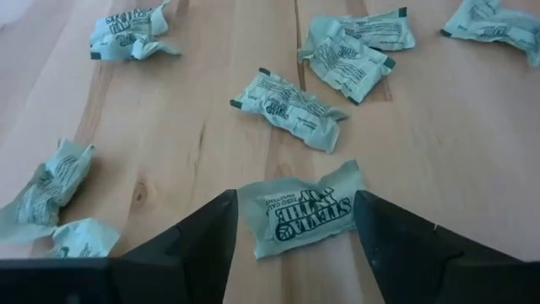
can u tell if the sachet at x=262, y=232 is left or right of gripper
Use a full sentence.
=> Compared with the jaws, the sachet at x=262, y=232 is off to the left.
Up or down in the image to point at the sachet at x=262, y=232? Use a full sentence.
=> To point right at the sachet at x=262, y=232, the image-frame shift for the gripper is down.
